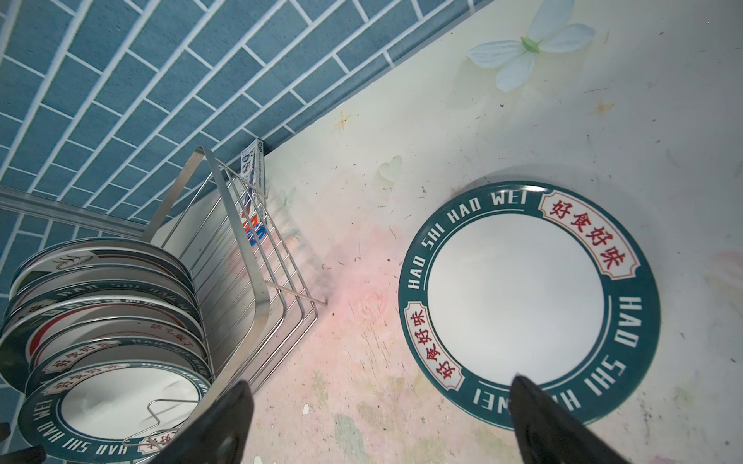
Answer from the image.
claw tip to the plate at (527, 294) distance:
18.1 centimeters.
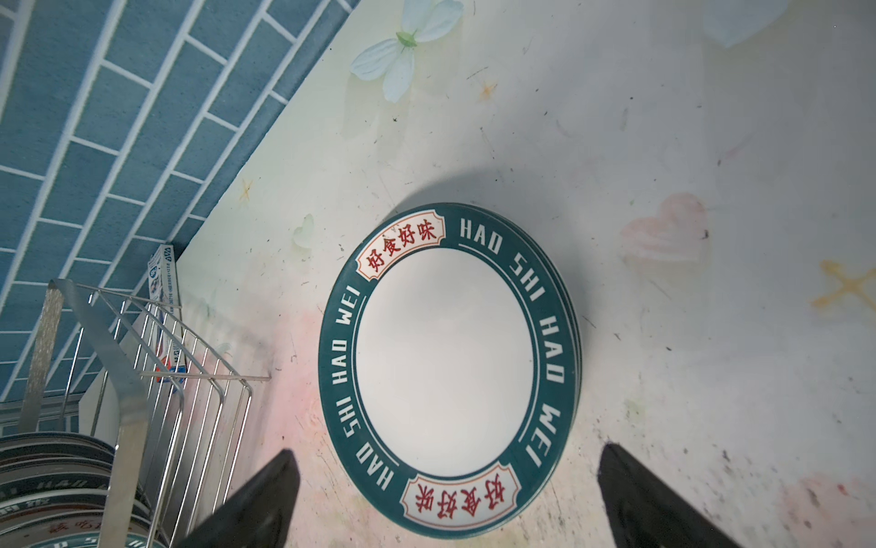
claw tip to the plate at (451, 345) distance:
11.8 centimeters.
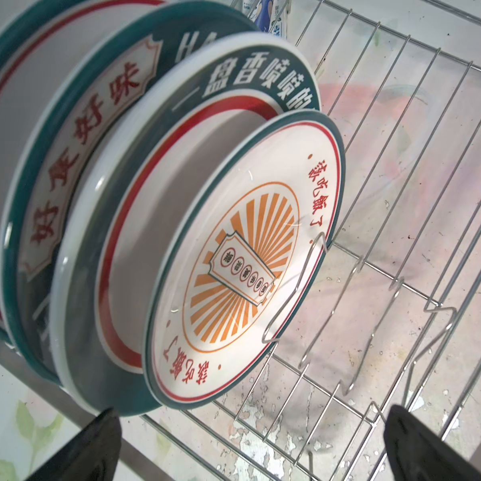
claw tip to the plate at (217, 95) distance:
11.1 centimeters.
